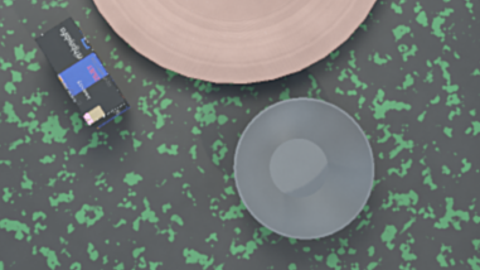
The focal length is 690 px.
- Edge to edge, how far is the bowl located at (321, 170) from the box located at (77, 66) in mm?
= 89
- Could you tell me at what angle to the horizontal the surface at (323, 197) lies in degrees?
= 40
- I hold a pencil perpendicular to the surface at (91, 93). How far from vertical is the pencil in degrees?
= 0
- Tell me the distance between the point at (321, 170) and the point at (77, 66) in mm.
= 206
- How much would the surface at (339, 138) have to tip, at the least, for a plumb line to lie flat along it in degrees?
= 48
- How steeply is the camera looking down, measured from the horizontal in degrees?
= 85
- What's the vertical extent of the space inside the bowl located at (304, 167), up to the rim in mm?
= 26
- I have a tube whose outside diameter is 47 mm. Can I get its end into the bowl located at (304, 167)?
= yep
